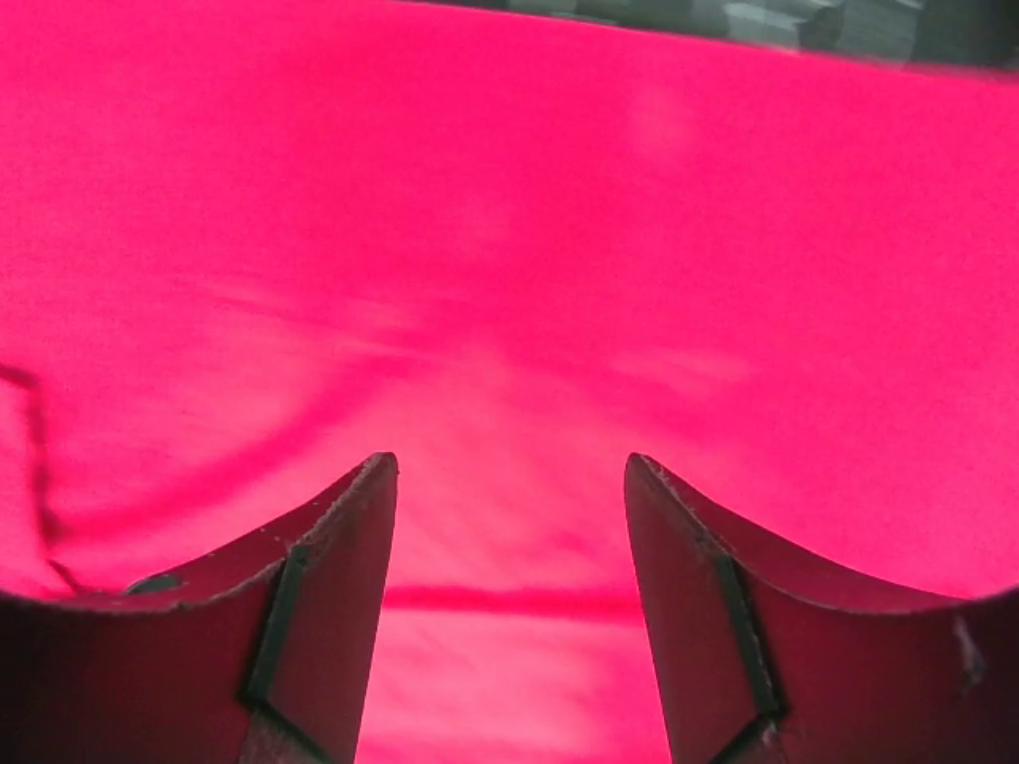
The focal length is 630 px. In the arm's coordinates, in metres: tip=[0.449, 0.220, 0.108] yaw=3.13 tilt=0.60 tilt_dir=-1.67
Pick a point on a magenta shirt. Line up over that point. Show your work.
Magenta shirt: pixel (510, 207)
Spot straight below the gripper: (495, 373)
Error right in the image: about 0.006 m
Error up in the image: about 0.061 m
Image right, in the arm's axes = (cos(yaw), sin(yaw)) = (cos(3.13), sin(3.13)) = (-1.000, 0.012)
Image up, in the arm's axes = (-sin(yaw), cos(yaw)) = (-0.012, -1.000)
Move = error right * image right + error up * image up = 0.006 * (-1.000, 0.012) + 0.061 * (-0.012, -1.000) = (-0.007, -0.061) m
Target = tip + move = (0.449, 0.220) + (-0.007, -0.061) = (0.442, 0.159) m
Length of the move = sqrt((-0.007)^2 + (-0.061)^2) = 0.061 m
Lined up before the move (within 0.02 m)? 0.061 >= 0.02, so no
